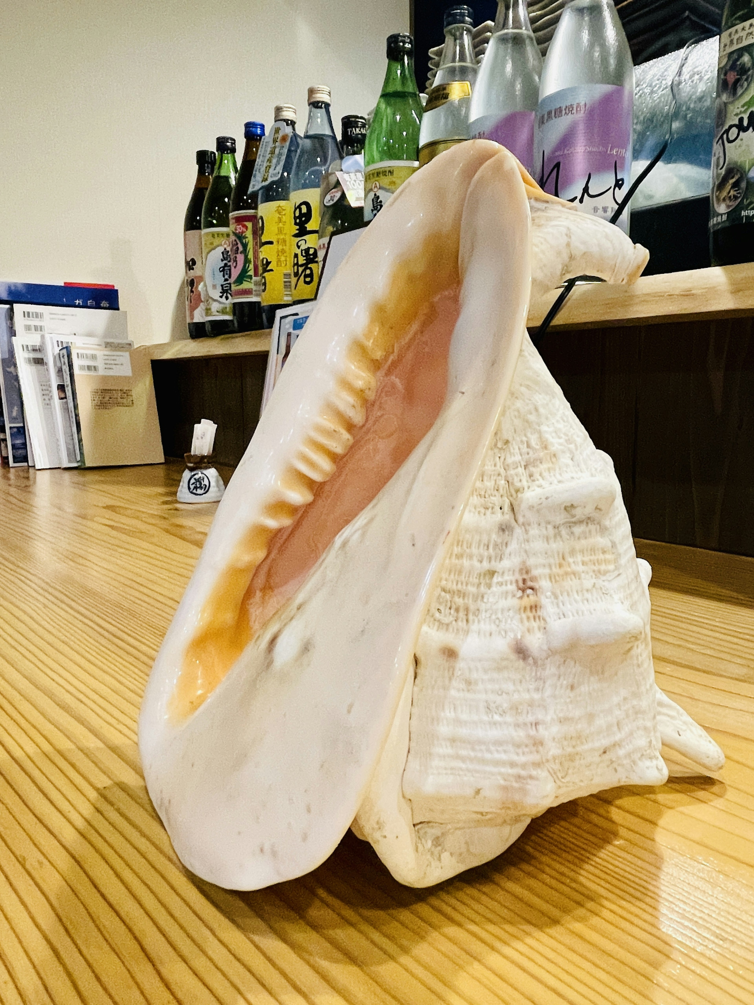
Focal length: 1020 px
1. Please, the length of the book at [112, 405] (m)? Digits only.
0.20
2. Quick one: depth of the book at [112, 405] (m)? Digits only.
1.63
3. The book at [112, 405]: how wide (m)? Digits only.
0.14
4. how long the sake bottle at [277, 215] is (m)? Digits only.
0.29
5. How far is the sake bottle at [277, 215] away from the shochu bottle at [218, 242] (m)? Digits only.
0.21
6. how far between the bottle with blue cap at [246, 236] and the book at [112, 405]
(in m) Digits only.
0.39
